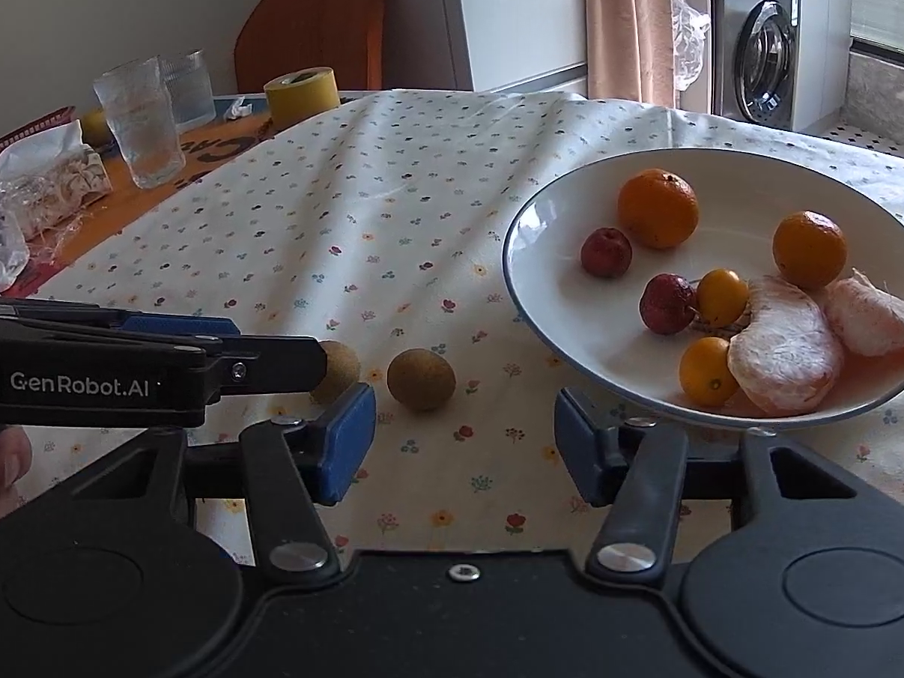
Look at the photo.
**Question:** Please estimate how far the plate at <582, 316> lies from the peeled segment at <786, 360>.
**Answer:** 4 inches

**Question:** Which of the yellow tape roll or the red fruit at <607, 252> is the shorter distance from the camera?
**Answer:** the red fruit

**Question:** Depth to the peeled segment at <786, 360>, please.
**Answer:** 7 inches

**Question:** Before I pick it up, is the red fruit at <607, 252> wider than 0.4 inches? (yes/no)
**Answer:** yes

